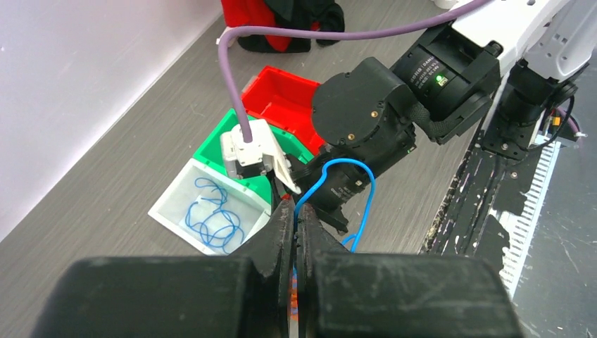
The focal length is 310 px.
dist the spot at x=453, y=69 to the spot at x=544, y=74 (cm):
31.2
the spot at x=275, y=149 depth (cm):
26.3
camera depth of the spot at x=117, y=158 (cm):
66.4
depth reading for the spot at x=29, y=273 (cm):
57.1
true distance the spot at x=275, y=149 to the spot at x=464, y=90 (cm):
16.0
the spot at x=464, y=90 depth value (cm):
24.0
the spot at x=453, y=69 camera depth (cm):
24.6
